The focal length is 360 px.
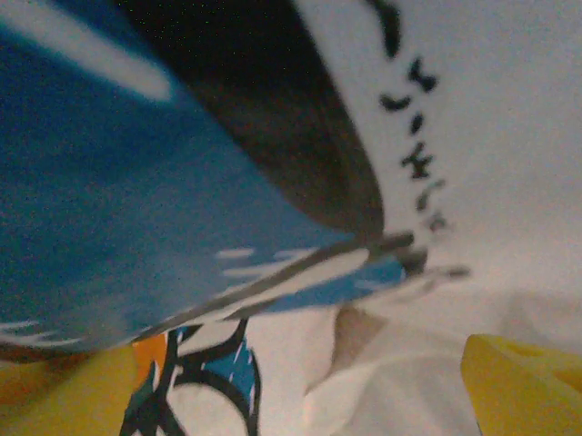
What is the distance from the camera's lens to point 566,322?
191 millimetres

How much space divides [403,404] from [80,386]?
8.24 inches

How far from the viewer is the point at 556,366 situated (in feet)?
0.231

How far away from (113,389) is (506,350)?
9.1cm

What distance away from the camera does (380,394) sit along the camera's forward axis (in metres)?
0.239

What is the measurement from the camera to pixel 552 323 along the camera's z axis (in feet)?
0.640

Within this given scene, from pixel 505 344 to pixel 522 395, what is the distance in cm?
1.3

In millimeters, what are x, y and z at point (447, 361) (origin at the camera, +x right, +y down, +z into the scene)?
(97, 88, 221)

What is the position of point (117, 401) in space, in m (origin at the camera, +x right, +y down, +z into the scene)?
(-0.043, 0.044, 0.086)

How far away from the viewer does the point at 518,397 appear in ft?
0.232

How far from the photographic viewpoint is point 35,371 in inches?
2.85

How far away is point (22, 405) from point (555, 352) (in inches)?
4.11

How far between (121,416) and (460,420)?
19.0 cm

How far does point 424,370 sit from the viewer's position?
0.228 m

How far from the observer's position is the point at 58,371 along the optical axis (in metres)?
0.072

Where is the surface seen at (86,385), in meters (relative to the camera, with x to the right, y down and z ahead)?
(-0.043, 0.034, 0.074)

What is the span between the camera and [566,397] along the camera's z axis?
6.0 cm
